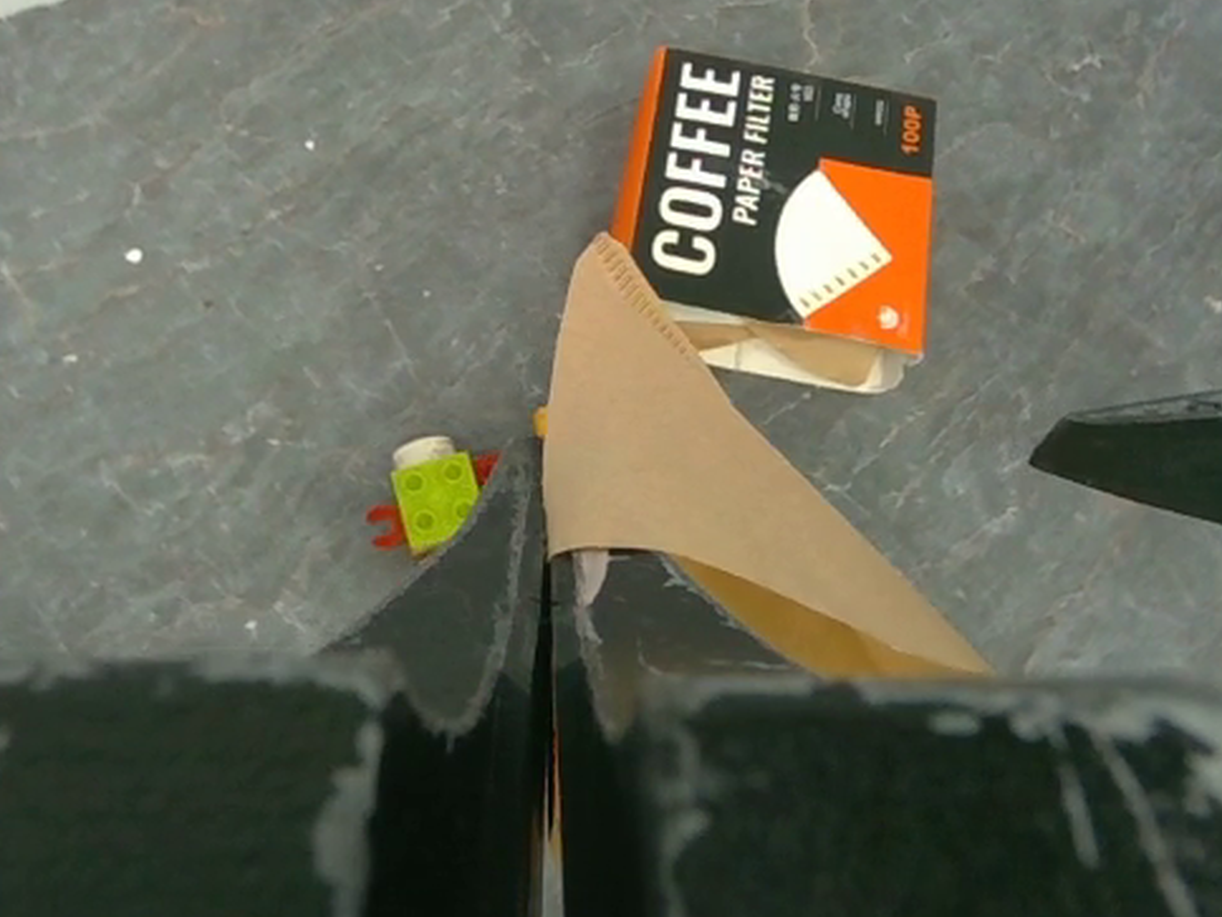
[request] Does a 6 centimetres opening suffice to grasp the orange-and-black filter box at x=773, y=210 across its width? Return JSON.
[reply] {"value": false}
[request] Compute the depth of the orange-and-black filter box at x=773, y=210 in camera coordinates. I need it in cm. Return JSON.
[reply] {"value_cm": 48.2}
